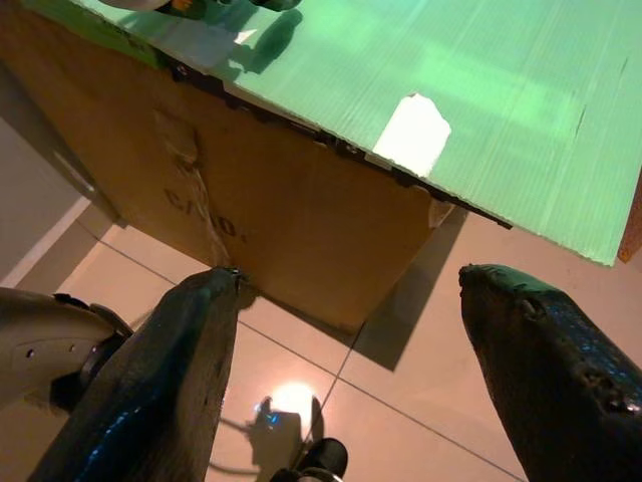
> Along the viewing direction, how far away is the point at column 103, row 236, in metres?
That's 0.761 metres.
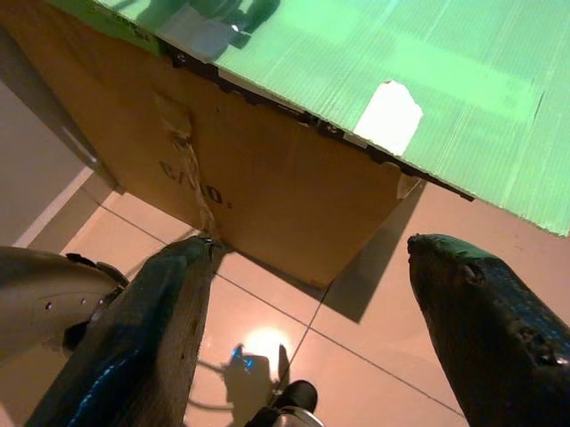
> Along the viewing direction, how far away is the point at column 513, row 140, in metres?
That's 0.217 metres.
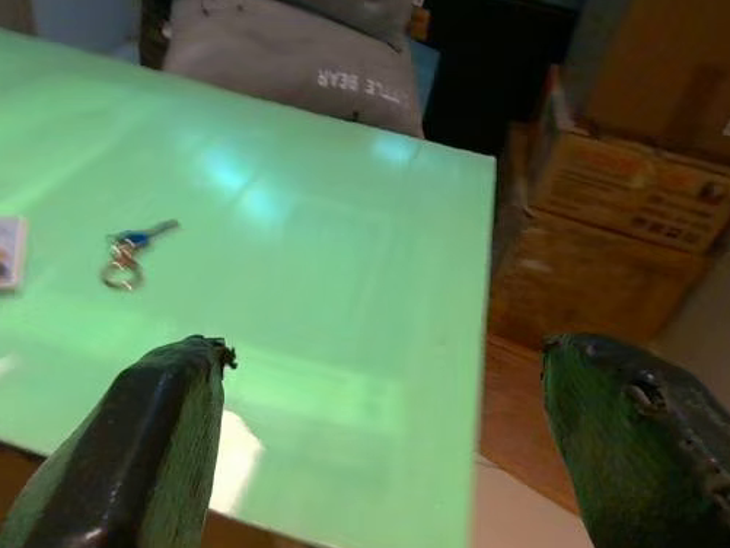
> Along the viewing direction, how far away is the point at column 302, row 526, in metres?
That's 0.226 metres.
